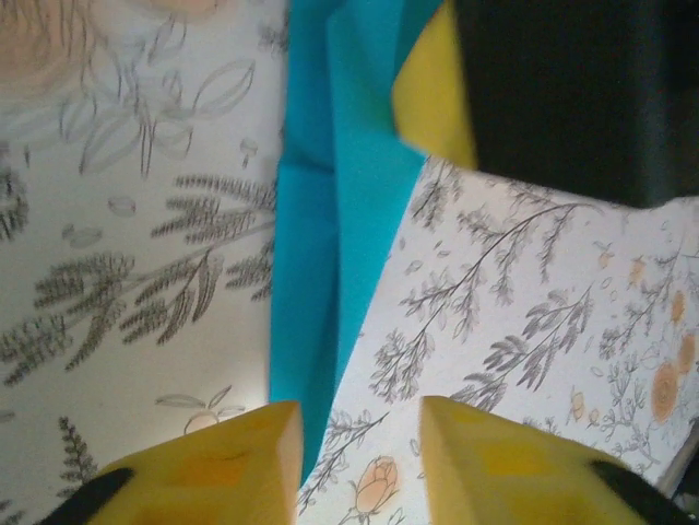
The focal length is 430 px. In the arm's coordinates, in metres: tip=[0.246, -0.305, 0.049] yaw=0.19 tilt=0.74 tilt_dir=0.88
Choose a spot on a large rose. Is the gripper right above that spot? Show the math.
Large rose: pixel (47, 41)
Spot straight below the gripper: (292, 384)
Offset right in the image ≈ -0.056 m
Offset up in the image ≈ 0.082 m
Image right, in the arm's axes = (cos(yaw), sin(yaw)) = (cos(0.19), sin(0.19)) = (0.982, 0.189)
Image up, in the arm's axes = (-sin(yaw), cos(yaw)) = (-0.189, 0.982)
Move = offset right * image right + offset up * image up = -0.056 * (0.982, 0.189) + 0.082 * (-0.189, 0.982) = (-0.070, 0.070) m
Target = tip + move = (0.246, -0.305) + (-0.070, 0.070) = (0.176, -0.235) m
Length of the move = sqrt((-0.070)^2 + 0.070^2) = 0.099 m
Lined up (within 0.02 m)? 0.099 >= 0.02, so no
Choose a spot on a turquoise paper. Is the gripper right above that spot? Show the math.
Turquoise paper: pixel (347, 175)
Spot straight below the gripper: (292, 384)
Offset right in the image ≈ 0.016 m
Offset up in the image ≈ 0.059 m
Image right, in the arm's axes = (cos(yaw), sin(yaw)) = (cos(0.19), sin(0.19)) = (0.982, 0.189)
Image up, in the arm's axes = (-sin(yaw), cos(yaw)) = (-0.189, 0.982)
Move = offset right * image right + offset up * image up = 0.016 * (0.982, 0.189) + 0.059 * (-0.189, 0.982) = (0.005, 0.061) m
Target = tip + move = (0.246, -0.305) + (0.005, 0.061) = (0.251, -0.244) m
Length of the move = sqrt(0.005^2 + 0.061^2) = 0.061 m
Lined up (within 0.02 m)? 0.061 >= 0.02, so no
